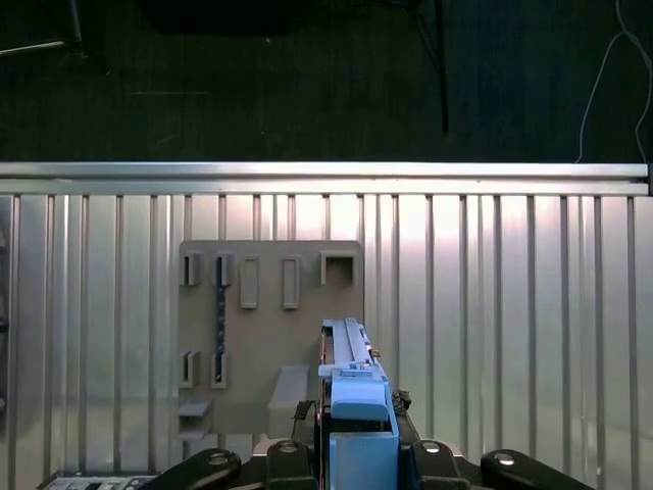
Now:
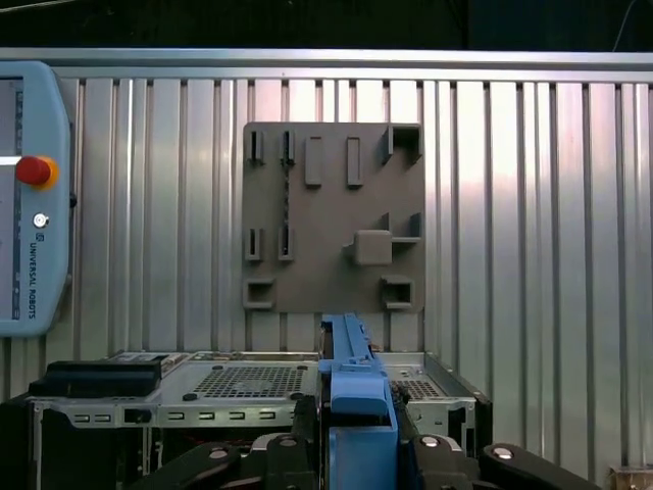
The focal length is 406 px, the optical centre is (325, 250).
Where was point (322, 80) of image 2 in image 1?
[260, 194]
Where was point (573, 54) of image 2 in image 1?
[518, 165]
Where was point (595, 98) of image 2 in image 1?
[540, 209]
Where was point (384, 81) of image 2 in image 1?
[323, 194]
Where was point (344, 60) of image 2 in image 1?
[282, 174]
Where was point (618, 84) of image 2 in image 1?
[564, 195]
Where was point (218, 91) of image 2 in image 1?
[155, 206]
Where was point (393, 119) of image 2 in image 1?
[332, 236]
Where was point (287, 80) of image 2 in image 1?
[224, 194]
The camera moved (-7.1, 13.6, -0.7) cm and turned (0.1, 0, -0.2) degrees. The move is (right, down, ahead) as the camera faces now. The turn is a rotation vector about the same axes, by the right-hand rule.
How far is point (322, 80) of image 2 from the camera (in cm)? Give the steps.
In image 1: (260, 194)
Lens distortion: small
Corrected for the turn = (260, 194) rotated by (-0.1, 0, 0.2) degrees = (260, 194)
Shift in y = 194 − 80 = 114 px
Pixels from centre = 194 − 250 = -56 px
Depth = (focal length × move down − pixels from centre × move ahead) ÷ shift = (406 × 13.6 − (-56) × (-0.7)) ÷ 114 = (5521.6 − 39.2) ÷ 114 = 5482.4 ÷ 114 = 48.1 cm
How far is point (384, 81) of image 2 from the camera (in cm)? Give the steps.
In image 1: (323, 194)
Lens distortion: small
Corrected for the turn = (323, 194) rotated by (-0.1, 0, 0.2) degrees = (323, 195)
Shift in y = 195 − 81 = 114 px
Pixels from centre = 195 − 250 = -55 px
Depth = (focal length × move down − pixels from centre × move ahead) ÷ shift = (406 × 13.6 − (-55) × (-0.7)) ÷ 114 = (5521.6 − 38.5) ÷ 114 = 5483.1 ÷ 114 = 48.1 cm
